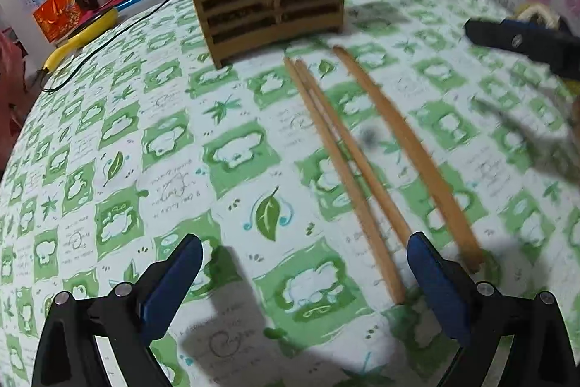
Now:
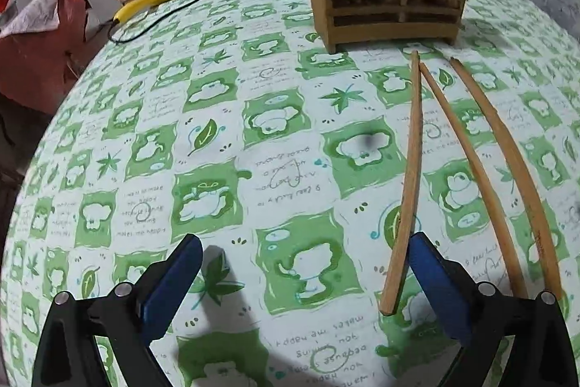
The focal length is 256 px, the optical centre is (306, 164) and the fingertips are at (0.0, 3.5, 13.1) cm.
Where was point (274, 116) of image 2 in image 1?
[165, 138]
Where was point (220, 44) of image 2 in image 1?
[127, 81]
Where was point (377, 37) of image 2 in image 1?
[260, 44]
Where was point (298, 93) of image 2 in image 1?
[185, 113]
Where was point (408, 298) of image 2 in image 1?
[286, 280]
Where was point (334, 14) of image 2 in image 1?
[212, 33]
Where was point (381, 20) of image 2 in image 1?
[259, 26]
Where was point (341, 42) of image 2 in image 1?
[224, 56]
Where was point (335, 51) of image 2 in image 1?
[221, 66]
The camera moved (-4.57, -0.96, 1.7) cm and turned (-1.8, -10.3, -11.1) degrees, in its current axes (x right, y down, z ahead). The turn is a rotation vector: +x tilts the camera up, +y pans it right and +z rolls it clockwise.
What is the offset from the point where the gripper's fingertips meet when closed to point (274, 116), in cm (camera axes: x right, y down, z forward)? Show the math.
Same point in image 1: (165, 138)
Lens distortion: too large to triangulate
Depth by eye ~ 16.5 cm
Right of the camera = (x - centre x) * depth / focal length = (274 - 306) * 16.5 / 256 = -2.1 cm
Down from the camera = (y - centre y) * depth / focal length = (116 - 164) * 16.5 / 256 = -3.1 cm
From the fingertips = (right, down, depth) - fingertips = (-2.1, -3.1, 16.5) - (0.0, 3.5, 13.1) = (-2.1, -6.6, 3.4) cm
Would closing now pinch that exact spot? no
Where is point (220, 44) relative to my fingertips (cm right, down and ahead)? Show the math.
Same point in image 1: (127, 81)
Lens distortion: too large to triangulate
Depth by eye ~ 23.1 cm
Right of the camera ~ -8.8 cm
Down from the camera ~ -12.3 cm
From the fingertips = (right, down, depth) - fingertips = (-8.8, -12.3, 23.1) - (0.0, 3.5, 13.1) = (-8.8, -15.8, 10.0) cm
Would closing now pinch that exact spot? no
